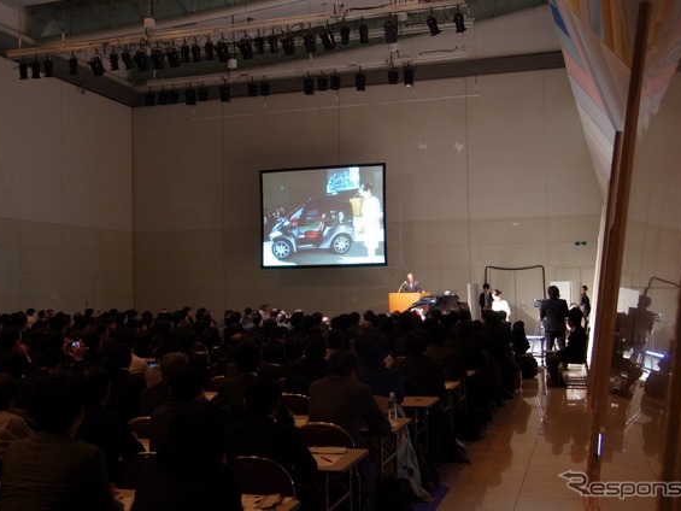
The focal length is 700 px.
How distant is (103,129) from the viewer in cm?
1897

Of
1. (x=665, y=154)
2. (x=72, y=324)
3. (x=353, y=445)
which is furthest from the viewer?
(x=72, y=324)

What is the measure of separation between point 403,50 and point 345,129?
252cm

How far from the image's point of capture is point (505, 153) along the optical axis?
689 inches

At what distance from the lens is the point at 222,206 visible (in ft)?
64.1

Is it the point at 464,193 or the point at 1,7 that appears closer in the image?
the point at 1,7

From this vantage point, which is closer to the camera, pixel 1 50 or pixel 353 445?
pixel 353 445

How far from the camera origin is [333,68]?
18.0 m

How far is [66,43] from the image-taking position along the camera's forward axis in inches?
533

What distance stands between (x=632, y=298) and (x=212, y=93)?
1881 cm

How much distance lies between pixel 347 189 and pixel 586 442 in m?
11.4

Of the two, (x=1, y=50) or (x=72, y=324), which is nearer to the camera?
(x=72, y=324)

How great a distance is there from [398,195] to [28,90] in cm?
930

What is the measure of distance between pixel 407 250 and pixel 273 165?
14.5ft

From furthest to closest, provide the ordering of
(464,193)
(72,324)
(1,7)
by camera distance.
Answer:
1. (464,193)
2. (1,7)
3. (72,324)

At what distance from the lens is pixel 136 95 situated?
2013 cm

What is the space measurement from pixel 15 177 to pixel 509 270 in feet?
38.7

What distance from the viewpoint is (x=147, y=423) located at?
4.57 metres

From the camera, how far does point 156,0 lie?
15.2 m

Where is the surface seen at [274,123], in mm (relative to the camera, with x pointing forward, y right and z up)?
(19303, -1829, 3640)

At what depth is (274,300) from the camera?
18944 mm

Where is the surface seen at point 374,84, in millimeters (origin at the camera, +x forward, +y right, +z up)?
(18437, 885, 4483)

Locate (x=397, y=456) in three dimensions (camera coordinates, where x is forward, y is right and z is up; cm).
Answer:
(530, 43, -152)
